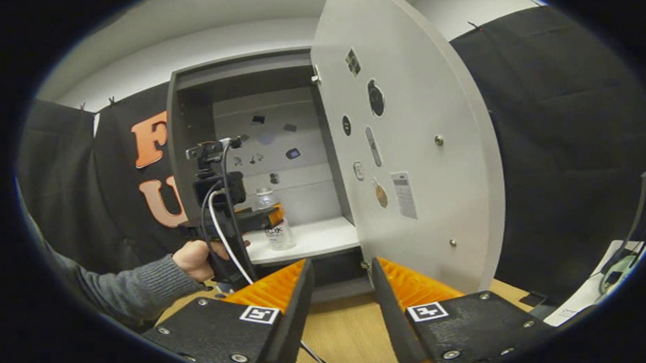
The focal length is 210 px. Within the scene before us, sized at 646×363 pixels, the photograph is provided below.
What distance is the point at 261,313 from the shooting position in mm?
69

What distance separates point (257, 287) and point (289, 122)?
2.572 feet

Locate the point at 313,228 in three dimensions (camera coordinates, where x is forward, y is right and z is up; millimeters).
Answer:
(723, -35, -190)

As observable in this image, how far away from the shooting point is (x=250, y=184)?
2.610ft

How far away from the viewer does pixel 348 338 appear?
415 millimetres

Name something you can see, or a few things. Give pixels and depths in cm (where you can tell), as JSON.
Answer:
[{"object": "grey sleeve", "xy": [123, 285]}, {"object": "door", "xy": [406, 130]}, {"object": "bottle", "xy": [280, 231], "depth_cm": 56.2}, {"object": "wooden table", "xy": [340, 336], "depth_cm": 43.0}]

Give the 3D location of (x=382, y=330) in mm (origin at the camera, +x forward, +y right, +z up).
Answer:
(421, 163, -488)

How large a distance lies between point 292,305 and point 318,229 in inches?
25.04

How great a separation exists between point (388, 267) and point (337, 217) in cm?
71.5

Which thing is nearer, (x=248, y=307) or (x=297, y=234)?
(x=248, y=307)

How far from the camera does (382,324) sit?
0.446 metres

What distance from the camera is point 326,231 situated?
666mm

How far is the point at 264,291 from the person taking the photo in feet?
0.325

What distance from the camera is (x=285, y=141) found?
2.660 feet

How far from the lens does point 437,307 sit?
0.204ft

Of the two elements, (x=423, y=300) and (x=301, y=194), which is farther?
(x=301, y=194)
